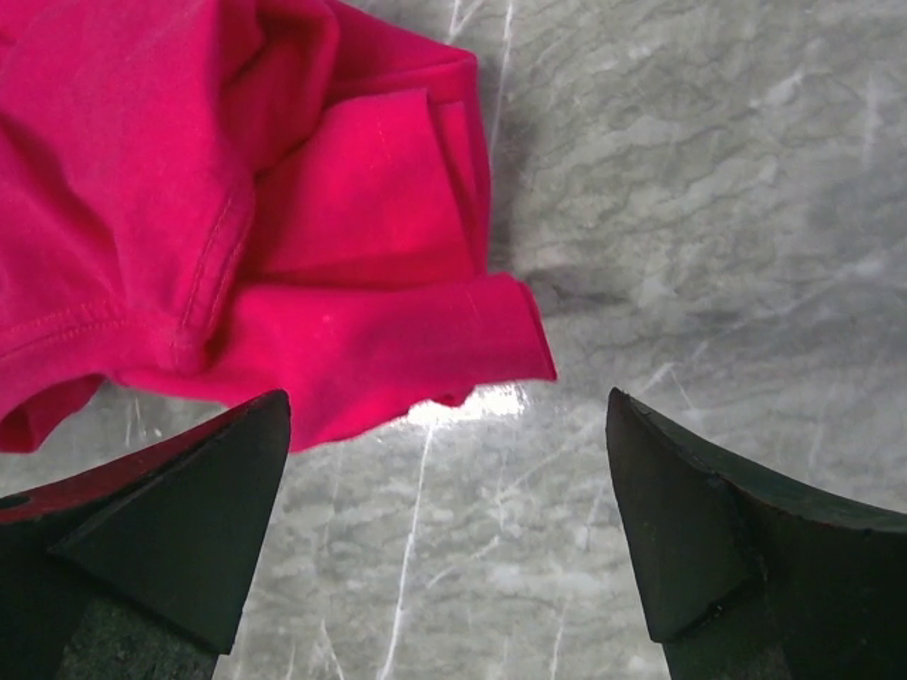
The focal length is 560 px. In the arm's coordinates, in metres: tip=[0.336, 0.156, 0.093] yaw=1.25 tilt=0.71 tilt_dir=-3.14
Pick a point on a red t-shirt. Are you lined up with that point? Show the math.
Red t-shirt: pixel (282, 214)
Where the gripper would land, going straight down: (476, 375)
Gap right in the picture ~ -0.062 m
Gap up in the picture ~ 0.051 m
Picture right, in the arm's axes = (cos(yaw), sin(yaw)) = (cos(1.25), sin(1.25)) = (0.315, 0.949)
Picture up, in the arm's axes = (-sin(yaw), cos(yaw)) = (-0.949, 0.315)
Move = gap right * picture right + gap up * picture up = -0.062 * (0.315, 0.949) + 0.051 * (-0.949, 0.315) = (-0.068, -0.043) m
Target = tip + move = (0.336, 0.156) + (-0.068, -0.043) = (0.268, 0.113) m
Length of the move = sqrt((-0.068)**2 + (-0.043)**2) = 0.080 m
Lined up (within 0.02 m)? 0.080 >= 0.02, so no
